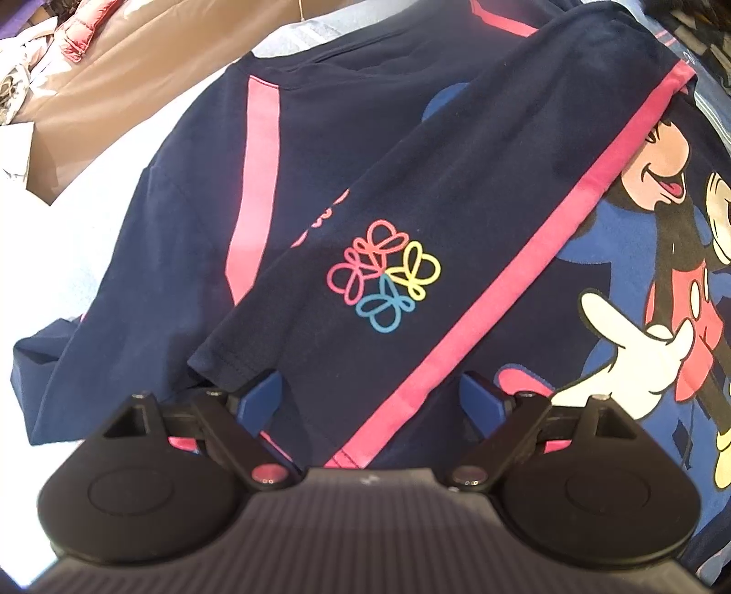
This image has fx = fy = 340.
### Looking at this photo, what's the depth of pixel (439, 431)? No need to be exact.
15 centimetres

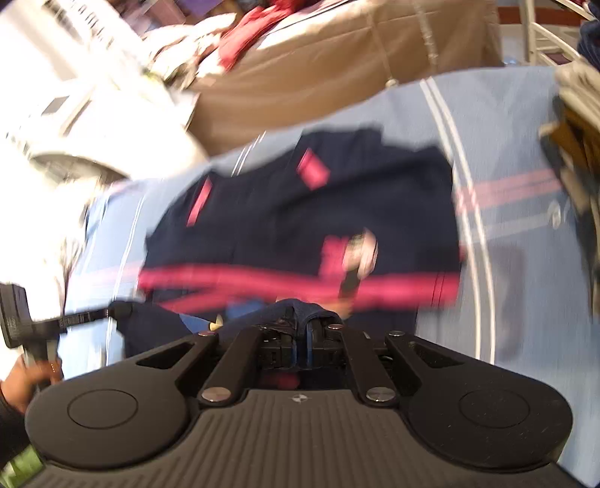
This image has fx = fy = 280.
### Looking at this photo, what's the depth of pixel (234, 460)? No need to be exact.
4 centimetres

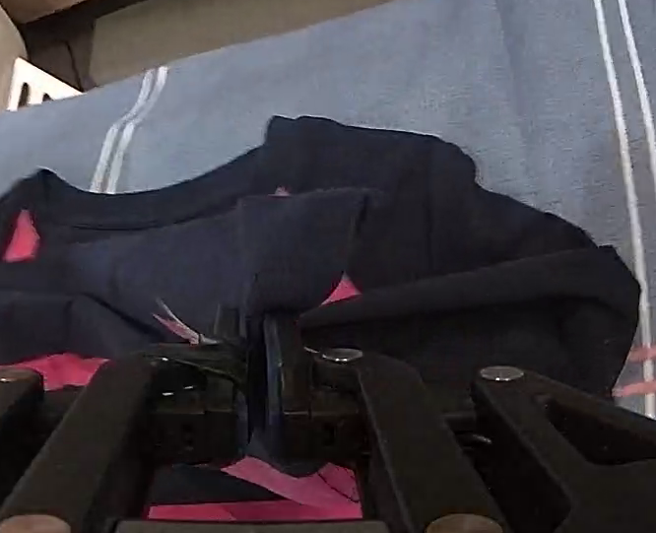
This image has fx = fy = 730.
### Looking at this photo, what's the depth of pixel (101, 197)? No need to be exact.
43 centimetres

